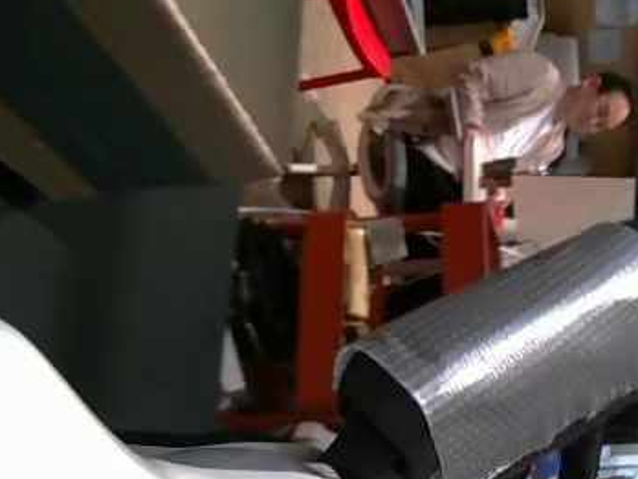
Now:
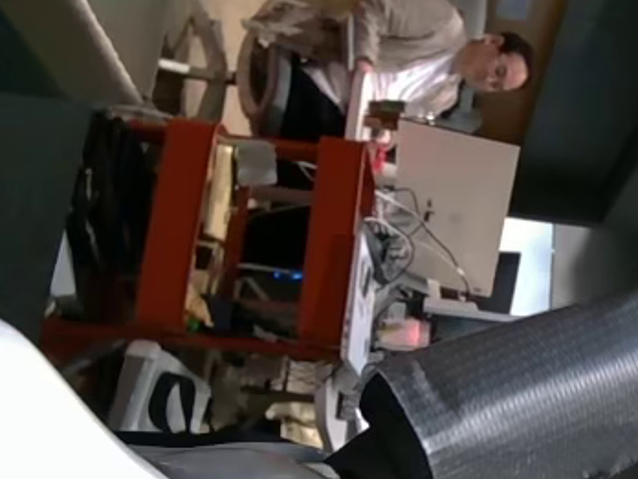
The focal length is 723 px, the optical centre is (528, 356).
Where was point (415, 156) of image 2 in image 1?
[532, 208]
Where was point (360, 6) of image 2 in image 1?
[460, 78]
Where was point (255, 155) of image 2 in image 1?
[385, 232]
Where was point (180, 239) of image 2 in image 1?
[328, 322]
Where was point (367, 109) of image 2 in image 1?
[481, 171]
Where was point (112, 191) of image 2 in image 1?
[264, 289]
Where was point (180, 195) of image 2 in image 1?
[323, 281]
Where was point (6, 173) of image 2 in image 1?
[170, 272]
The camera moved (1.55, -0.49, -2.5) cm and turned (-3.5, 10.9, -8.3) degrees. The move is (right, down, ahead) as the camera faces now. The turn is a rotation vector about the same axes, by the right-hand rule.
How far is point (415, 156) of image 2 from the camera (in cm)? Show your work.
In image 1: (532, 208)
Lens distortion: small
Without the rotation = (532, 208) rotated by (3.5, -10.9, 8.3) degrees = (418, 151)
Shift in y = 151 - 156 = -5 px, too small to triangulate
Depth by eye ≈ 189.6 cm
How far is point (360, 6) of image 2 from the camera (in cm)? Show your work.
In image 1: (460, 78)
Lens distortion: small
Without the rotation = (460, 78) rotated by (3.5, -10.9, 8.3) degrees = (361, -2)
Shift in y = -2 - 6 = -8 px, too small to triangulate
Depth by eye ≈ 212.0 cm
